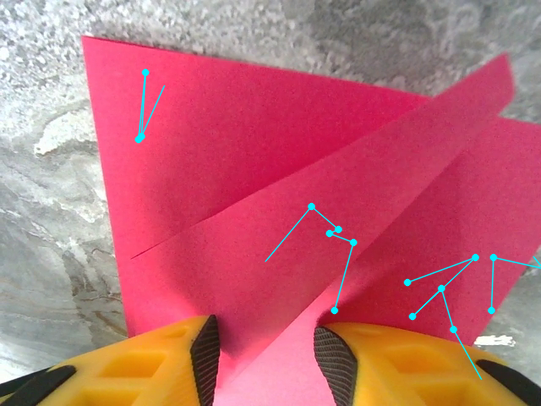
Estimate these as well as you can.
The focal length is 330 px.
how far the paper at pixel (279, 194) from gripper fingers around 0.044 meters
